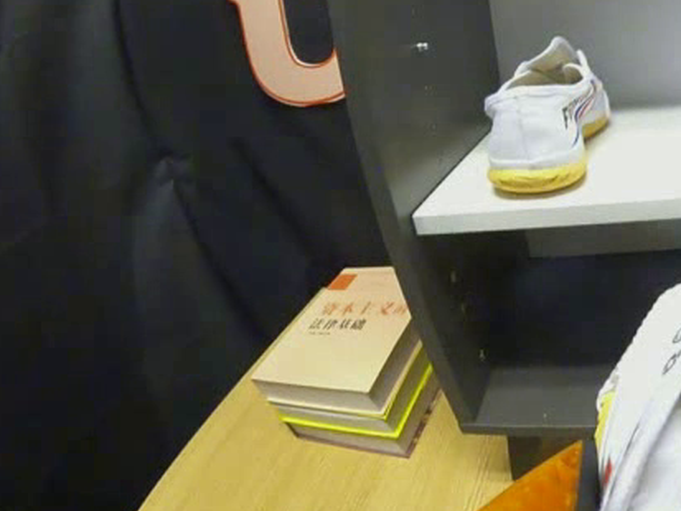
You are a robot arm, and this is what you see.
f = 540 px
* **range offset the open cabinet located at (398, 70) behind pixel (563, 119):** 4.3 centimetres
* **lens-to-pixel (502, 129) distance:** 28.9 centimetres
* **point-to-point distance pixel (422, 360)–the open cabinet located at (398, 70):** 36.7 centimetres
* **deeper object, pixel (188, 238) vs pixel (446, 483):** Pixel (188, 238)
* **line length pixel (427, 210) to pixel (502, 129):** 7.3 centimetres
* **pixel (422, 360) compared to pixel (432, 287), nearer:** Pixel (432, 287)
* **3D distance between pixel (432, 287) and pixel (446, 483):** 26.0 centimetres
